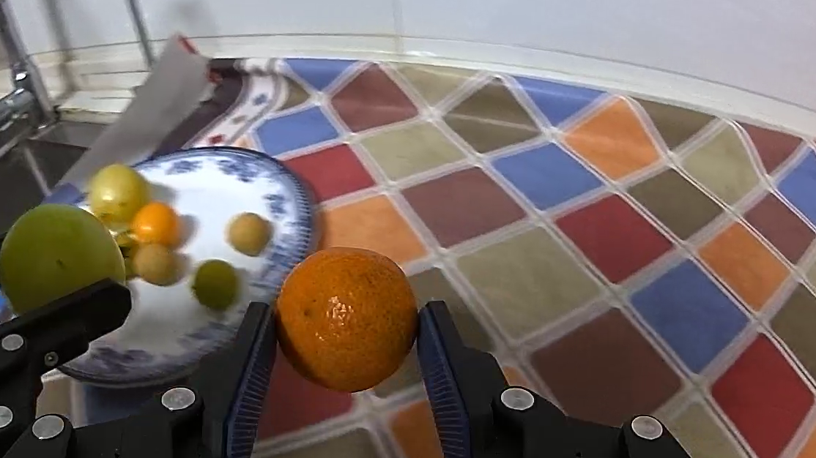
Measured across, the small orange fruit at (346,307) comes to 0.04 m.
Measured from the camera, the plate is 0.34 m away.
